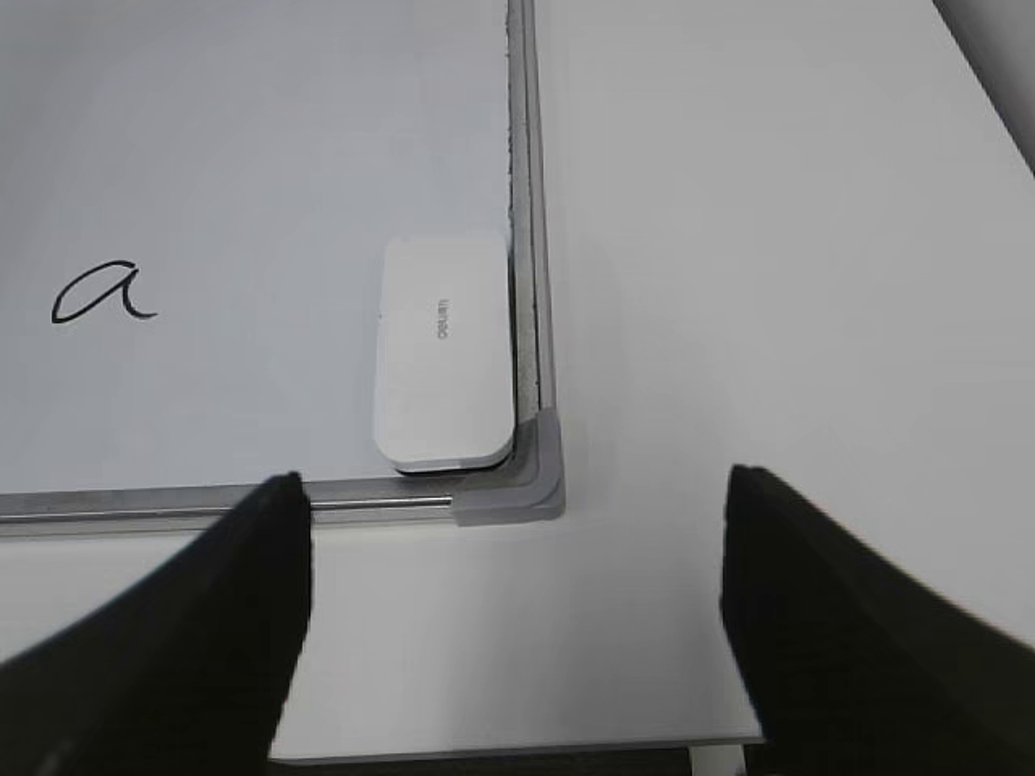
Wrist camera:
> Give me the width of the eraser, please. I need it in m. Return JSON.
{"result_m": 0.061}
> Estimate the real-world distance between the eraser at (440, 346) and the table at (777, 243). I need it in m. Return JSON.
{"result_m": 0.193}
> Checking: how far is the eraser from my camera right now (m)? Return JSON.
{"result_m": 0.358}
